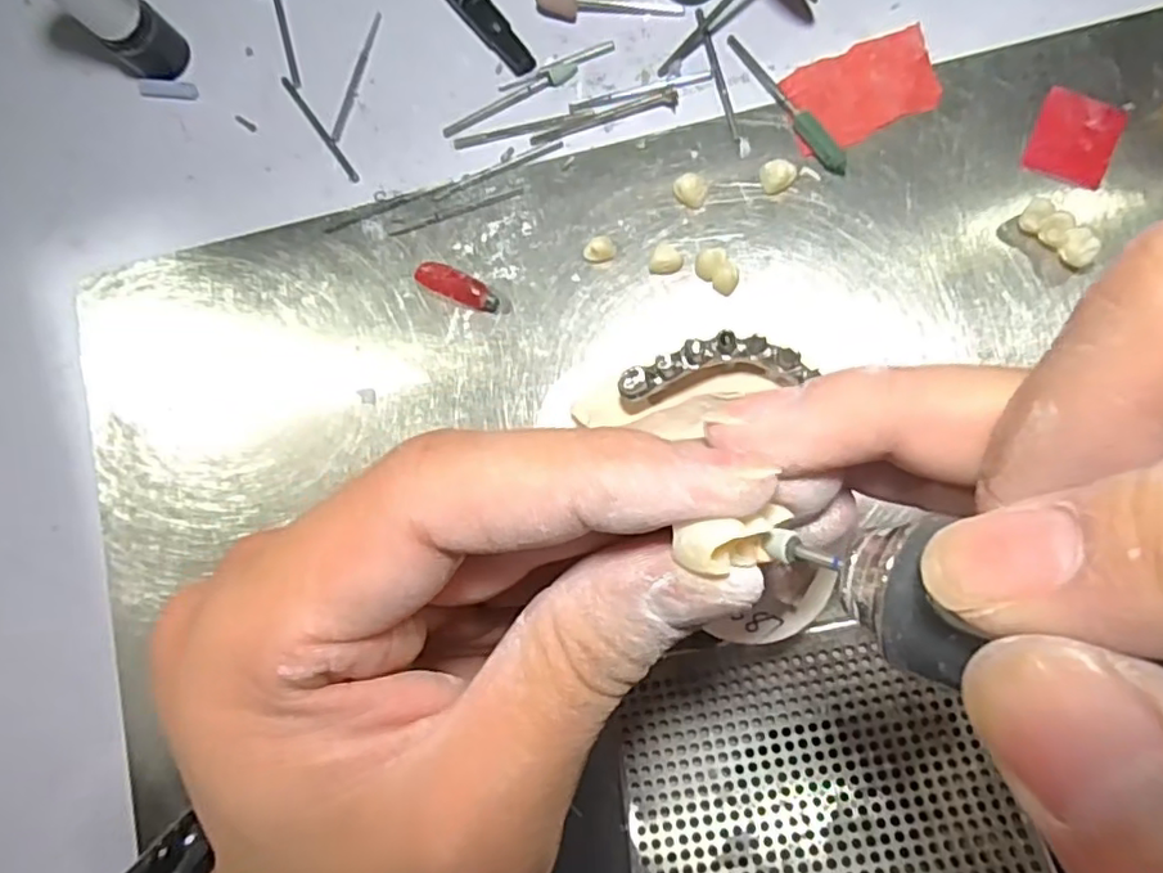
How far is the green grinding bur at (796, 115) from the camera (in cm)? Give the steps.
Endpoints: (730, 34), (844, 175)
True span ≈ 5.3 cm
Apparent span = sqrt((844 - 730)^2 + (175 - 34)^2) = 181 px
Focal length ≈ 750 px
Depth = focal length * true span / apparent span = 750 * 5.3 / 181 = 22.0 cm
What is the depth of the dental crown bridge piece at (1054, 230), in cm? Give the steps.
Endpoints: (1026, 206), (1095, 260)
True span ≈ 2.4 cm
Apparent span = sqrt((1095 - 1026)^2 + (260 - 206)^2) = 88 px
Depth = focal length * true span / apparent span = 750 * 2.4 / 88 = 20.5 cm
